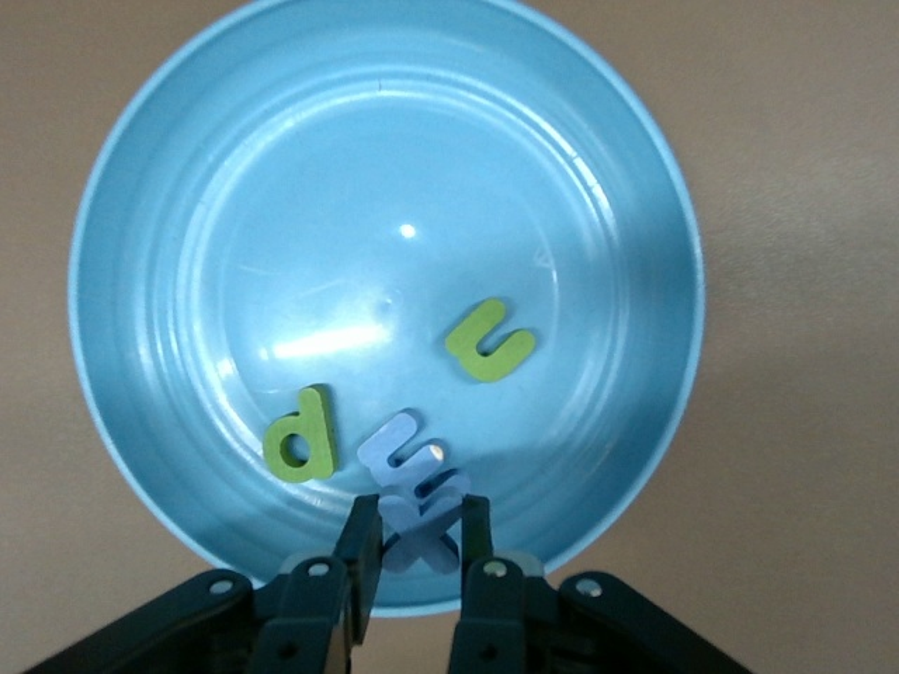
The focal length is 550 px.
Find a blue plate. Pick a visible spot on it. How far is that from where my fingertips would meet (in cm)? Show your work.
Where the fingertips would meet: at (419, 548), depth ≈ 16.4 cm
Blue plate: at (335, 174), depth ≈ 18.9 cm
Ahead = object depth − fingertip depth = 18.9 − 16.4 = 2.5 cm
Right of the fingertips ≈ -3.1 cm
Down from the fingertips ≈ -12.1 cm
Total distance = √(ahead² + right² + down²) = √(2.5² + (-3.1)² + (-12.1)²) = 12.7 cm
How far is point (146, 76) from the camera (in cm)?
19.7
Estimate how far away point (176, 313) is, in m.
0.190
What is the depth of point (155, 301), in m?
0.188
